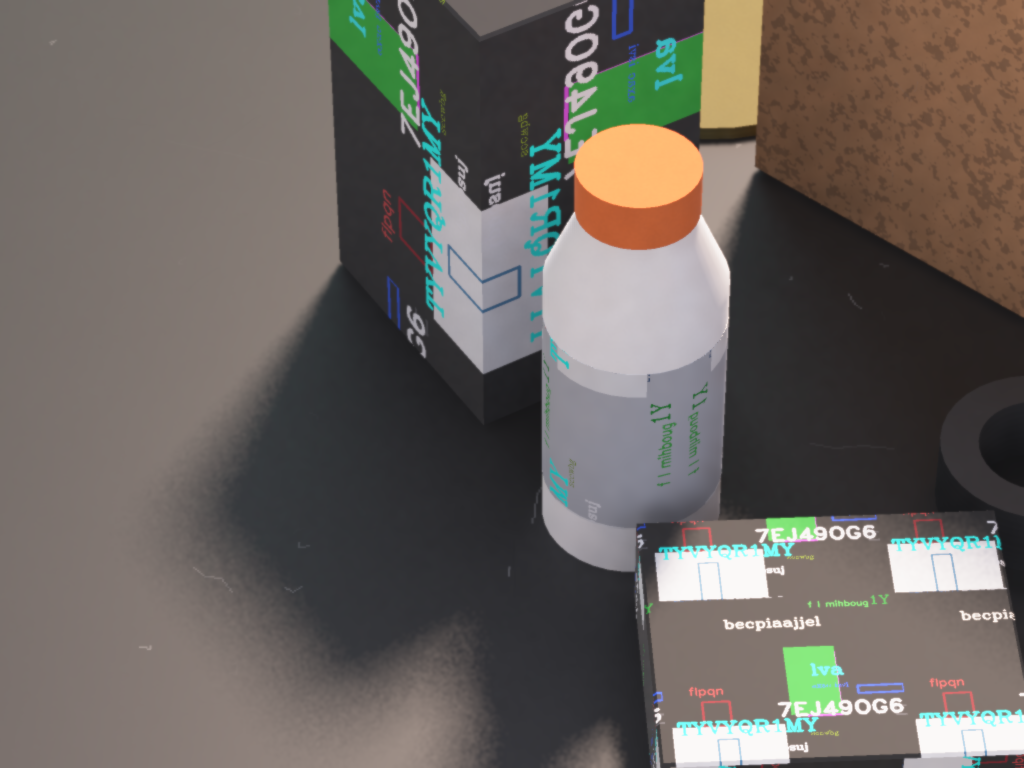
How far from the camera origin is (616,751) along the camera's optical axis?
945 mm

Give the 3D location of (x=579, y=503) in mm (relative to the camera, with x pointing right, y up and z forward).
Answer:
(17, -29, 977)

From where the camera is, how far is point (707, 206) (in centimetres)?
108.8

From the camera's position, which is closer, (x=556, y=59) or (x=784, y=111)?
(x=556, y=59)

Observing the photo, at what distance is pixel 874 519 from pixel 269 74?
259 mm

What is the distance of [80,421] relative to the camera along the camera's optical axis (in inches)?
40.46

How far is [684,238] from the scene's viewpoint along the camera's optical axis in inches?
36.61

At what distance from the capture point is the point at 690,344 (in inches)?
37.01

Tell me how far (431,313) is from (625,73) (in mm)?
93

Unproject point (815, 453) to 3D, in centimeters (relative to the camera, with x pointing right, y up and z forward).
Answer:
(7.8, -1.8, 101.8)

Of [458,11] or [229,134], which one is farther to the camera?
[229,134]

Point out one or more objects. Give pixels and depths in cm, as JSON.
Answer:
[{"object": "bottle", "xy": [632, 349], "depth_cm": 93.6}]

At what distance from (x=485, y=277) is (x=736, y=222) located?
11.6 cm

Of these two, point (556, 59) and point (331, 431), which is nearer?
point (556, 59)

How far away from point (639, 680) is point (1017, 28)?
0.624 ft

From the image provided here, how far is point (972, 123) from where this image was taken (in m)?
1.03

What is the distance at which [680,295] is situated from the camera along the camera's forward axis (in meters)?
0.93

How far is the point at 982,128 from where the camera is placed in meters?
1.02
